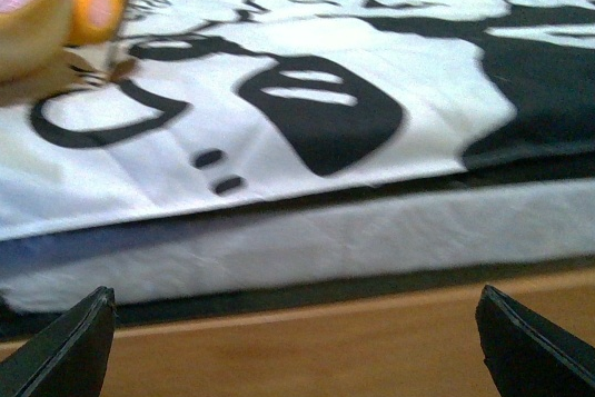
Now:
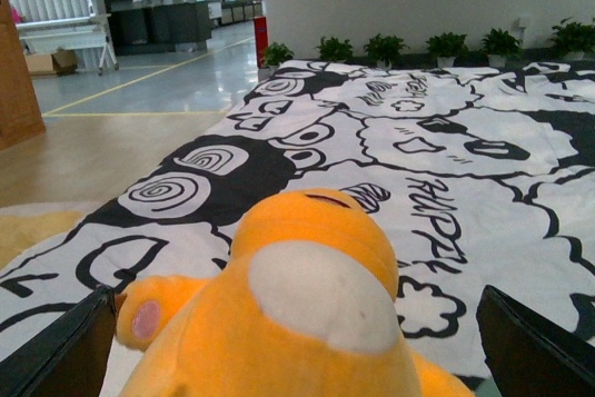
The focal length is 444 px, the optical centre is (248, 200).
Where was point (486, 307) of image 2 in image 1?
on the gripper
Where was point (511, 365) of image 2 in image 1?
on the gripper
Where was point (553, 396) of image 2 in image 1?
on the gripper
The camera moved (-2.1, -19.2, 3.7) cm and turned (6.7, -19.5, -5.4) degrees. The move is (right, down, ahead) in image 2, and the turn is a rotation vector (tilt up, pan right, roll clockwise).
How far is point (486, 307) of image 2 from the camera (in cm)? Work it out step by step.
In image 1: it moves with the camera, so can't triangulate
Estimated depth ≈ 10.3 cm
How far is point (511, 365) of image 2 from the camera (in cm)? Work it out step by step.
In image 1: it moves with the camera, so can't triangulate
Estimated depth ≈ 9.3 cm
